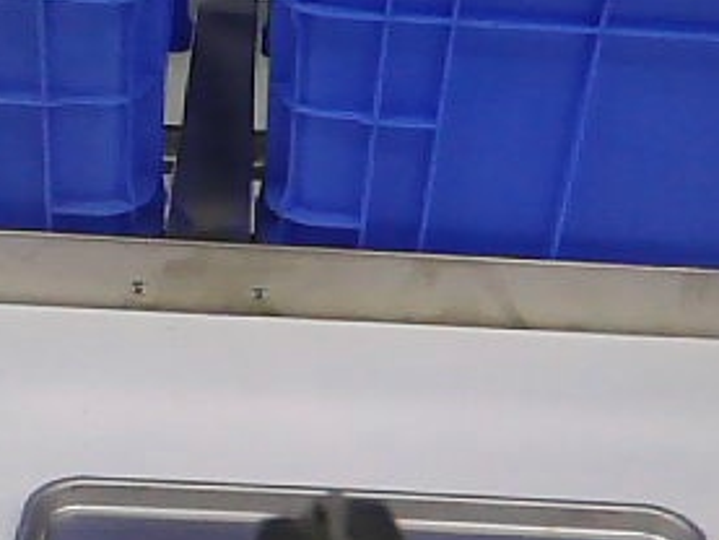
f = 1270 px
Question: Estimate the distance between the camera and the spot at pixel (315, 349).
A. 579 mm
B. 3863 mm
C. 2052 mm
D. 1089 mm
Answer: A

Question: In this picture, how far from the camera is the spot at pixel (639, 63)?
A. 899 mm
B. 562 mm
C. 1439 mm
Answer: B

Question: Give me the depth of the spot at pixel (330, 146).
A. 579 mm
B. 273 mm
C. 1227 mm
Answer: A

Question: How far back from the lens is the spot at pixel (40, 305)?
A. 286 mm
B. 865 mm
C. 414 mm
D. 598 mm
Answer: D

